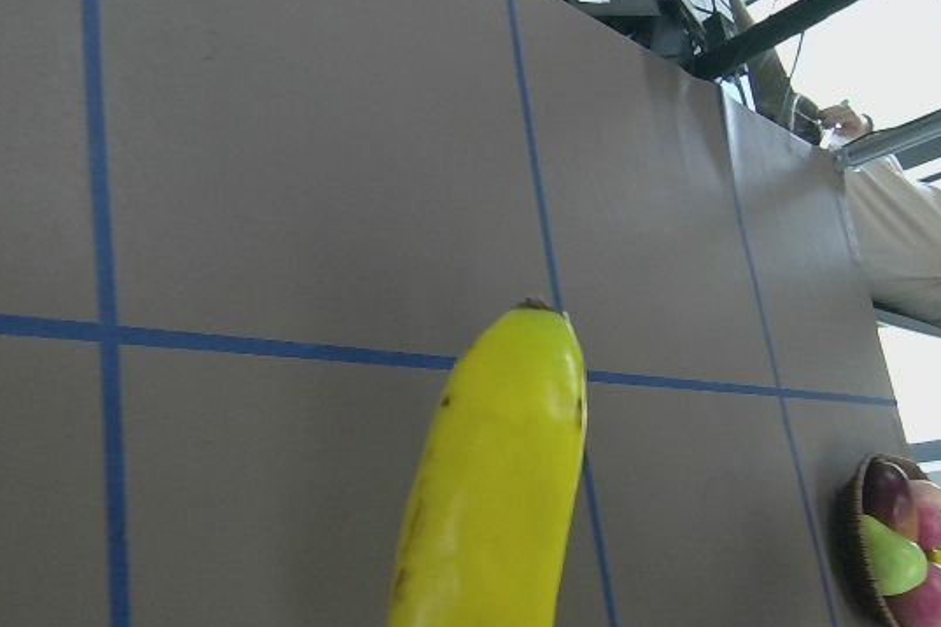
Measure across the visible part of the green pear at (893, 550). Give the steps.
True size ~ 5.2 cm
Edges: (869, 557), (917, 545)
Size in pixels = sqrt((917 - 869)**2 + (557 - 545)**2) = 49 px
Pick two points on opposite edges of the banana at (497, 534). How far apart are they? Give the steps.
True size ~ 3.5 cm
Edges: (403, 522), (564, 544)
Size in pixels = sqrt((564 - 403)**2 + (544 - 522)**2) = 162 px
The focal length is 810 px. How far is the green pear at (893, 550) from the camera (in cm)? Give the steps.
Distance from the camera = focal length * true size / size in pixels = 810 * 5.2 / 49 = 86.0 cm
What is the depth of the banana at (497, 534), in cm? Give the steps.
Distance from the camera = focal length * true size / size in pixels = 810 * 3.5 / 162 = 17.5 cm
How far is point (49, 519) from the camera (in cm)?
38.2
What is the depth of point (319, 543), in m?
0.477
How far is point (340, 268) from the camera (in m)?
0.541
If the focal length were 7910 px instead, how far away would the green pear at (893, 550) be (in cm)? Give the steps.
Distance from the camera = focal length * true size / size in pixels = 7910 * 5.2 / 49 = 839.4 cm
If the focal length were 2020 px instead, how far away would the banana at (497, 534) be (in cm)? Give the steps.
Distance from the camera = focal length * true size / size in pixels = 2020 * 3.5 / 162 = 43.6 cm
